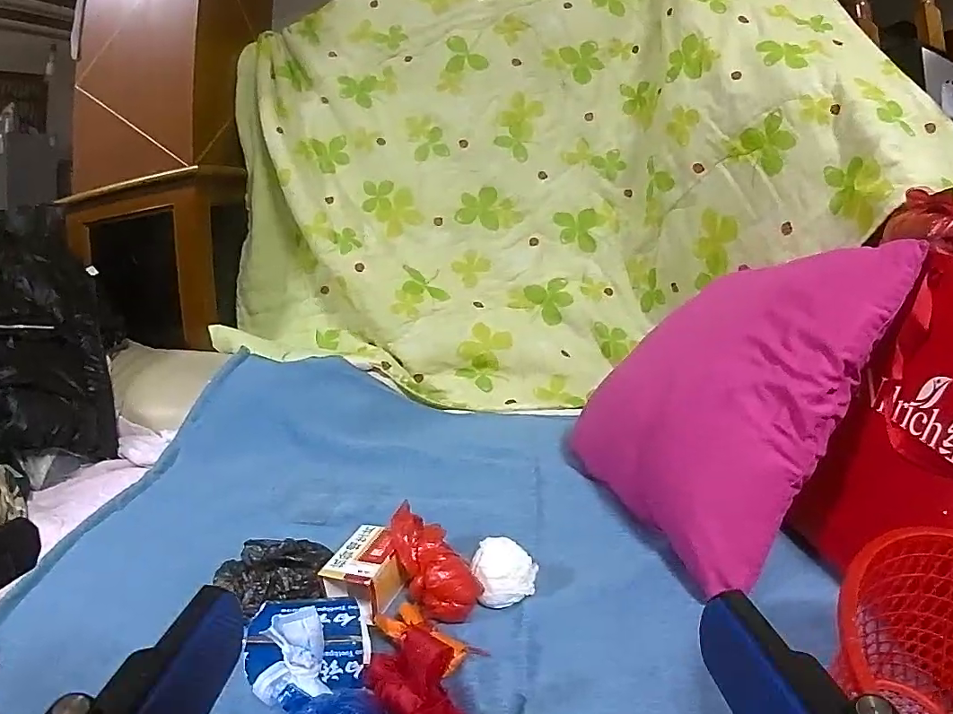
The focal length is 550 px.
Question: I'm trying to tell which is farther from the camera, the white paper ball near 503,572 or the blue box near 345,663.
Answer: The white paper ball.

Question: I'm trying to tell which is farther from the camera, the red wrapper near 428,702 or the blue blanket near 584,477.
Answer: The blue blanket.

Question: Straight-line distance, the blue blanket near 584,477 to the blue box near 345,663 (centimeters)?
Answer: Approx. 38.5 cm.

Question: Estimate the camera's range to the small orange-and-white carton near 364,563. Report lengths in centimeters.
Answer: Approx. 43.9 cm.

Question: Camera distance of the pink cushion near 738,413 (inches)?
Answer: Approx. 17.6 in.

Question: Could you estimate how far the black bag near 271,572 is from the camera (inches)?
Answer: Approx. 17.2 in.

